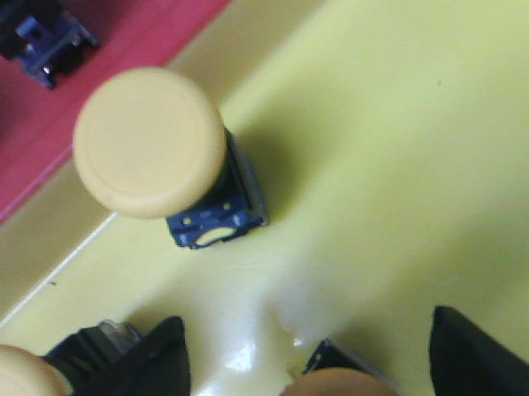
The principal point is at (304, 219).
With axes x right, y down, z forward, give the vector in inches that goes from the camera to the yellow button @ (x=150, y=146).
=> (-1.5, -0.7, 4.7)
